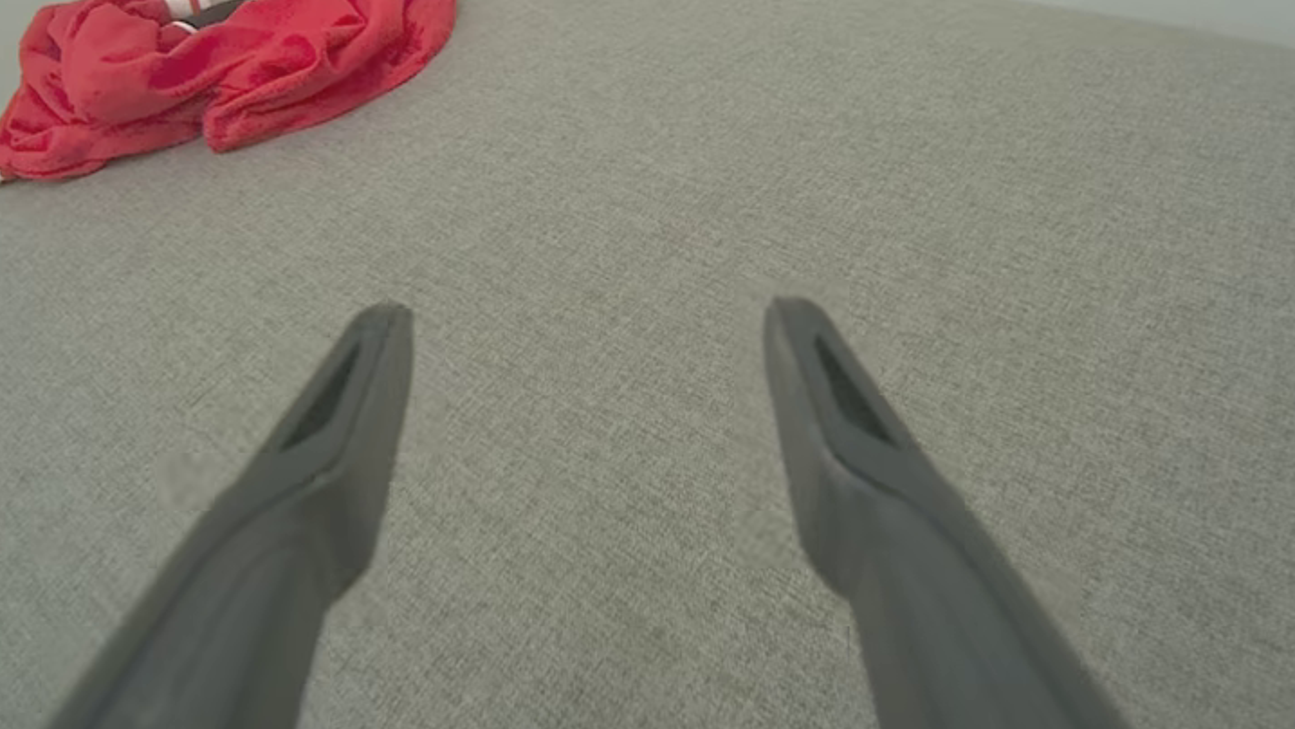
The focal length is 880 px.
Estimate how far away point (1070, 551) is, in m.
0.174
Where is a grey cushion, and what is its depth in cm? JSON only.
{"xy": [1288, 311], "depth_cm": 20.7}
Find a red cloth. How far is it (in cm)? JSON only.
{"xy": [141, 80], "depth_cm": 33.5}
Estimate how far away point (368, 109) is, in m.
0.362
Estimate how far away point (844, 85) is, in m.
0.316
